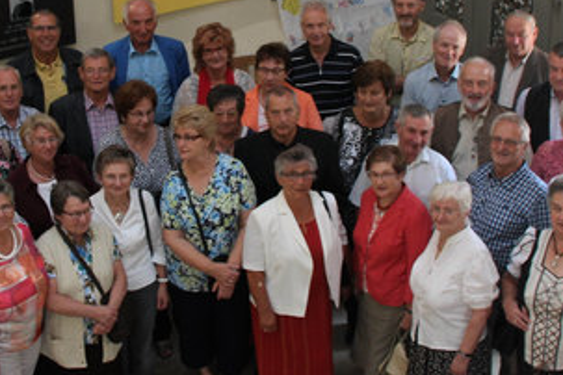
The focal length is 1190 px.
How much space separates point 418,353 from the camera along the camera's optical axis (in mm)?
5453

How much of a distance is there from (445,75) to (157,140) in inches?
63.1

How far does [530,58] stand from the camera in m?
6.49

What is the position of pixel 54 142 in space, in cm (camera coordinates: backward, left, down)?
(-557, 106, -21)

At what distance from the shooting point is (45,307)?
17.5ft

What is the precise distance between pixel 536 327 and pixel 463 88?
141cm

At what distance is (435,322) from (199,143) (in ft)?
4.40

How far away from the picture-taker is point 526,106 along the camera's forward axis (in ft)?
20.2

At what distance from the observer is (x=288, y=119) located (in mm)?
5681

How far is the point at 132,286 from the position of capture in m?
5.69

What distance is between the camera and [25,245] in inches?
205

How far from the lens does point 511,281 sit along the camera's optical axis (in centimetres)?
524

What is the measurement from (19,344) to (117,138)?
126 centimetres

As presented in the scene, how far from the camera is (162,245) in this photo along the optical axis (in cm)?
579

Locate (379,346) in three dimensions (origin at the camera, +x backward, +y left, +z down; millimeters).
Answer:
(-5846, -484, 780)

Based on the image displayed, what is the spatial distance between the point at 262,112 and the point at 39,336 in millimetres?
1675

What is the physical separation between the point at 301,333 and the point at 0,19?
3.13 metres

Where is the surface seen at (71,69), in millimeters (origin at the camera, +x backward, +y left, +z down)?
(-6698, 1173, -659)
